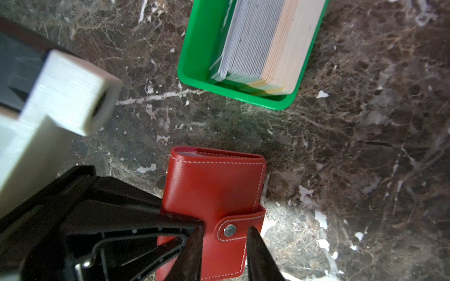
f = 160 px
Compared with the green tray at <194, 55>, which side is the credit cards at <265, 41> on in the image, left or right?
Answer: Right.
What's the vertical direction in the image for the gripper to approach the green tray at <194, 55>?
Answer: Up.
Would moving the gripper ahead by 3.3 centimeters leave its fingertips short of the credit cards at <265, 41>?
Answer: Yes.
In the image, which vertical direction moves the gripper toward the credit cards at <265, 41>?
Answer: Up.
